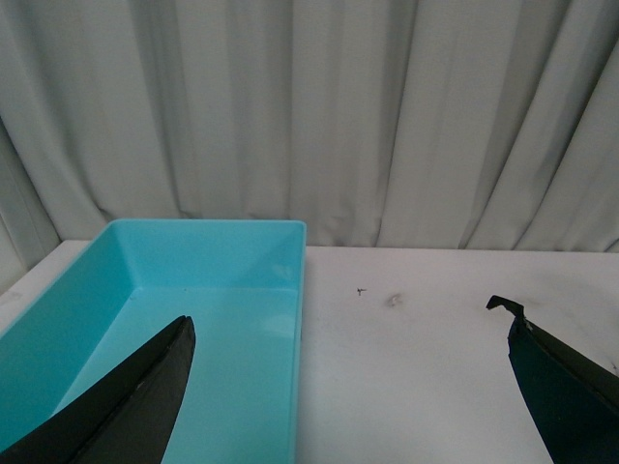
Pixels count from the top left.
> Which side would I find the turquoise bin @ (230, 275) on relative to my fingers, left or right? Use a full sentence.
In the photo, the turquoise bin @ (230, 275) is found to the left of the gripper.
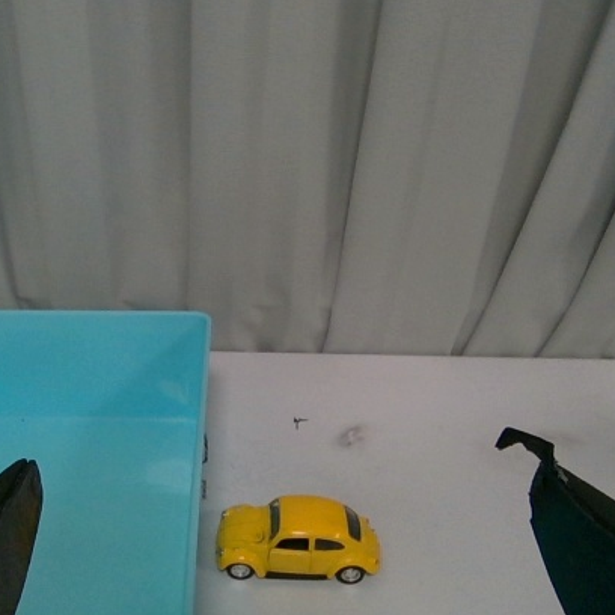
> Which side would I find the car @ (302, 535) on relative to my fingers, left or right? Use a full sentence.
In the photo, the car @ (302, 535) is found to the right of the gripper.
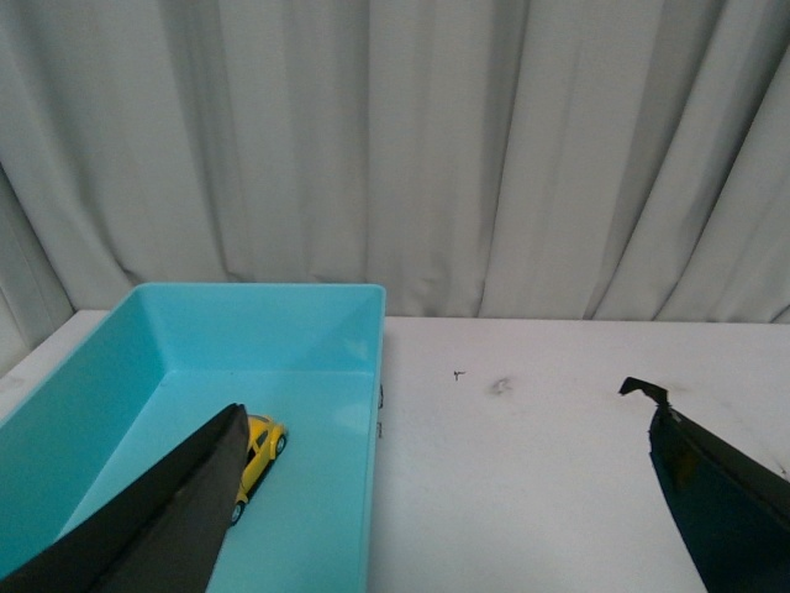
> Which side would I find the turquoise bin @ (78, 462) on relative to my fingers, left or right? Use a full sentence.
In the photo, the turquoise bin @ (78, 462) is found to the left of the gripper.
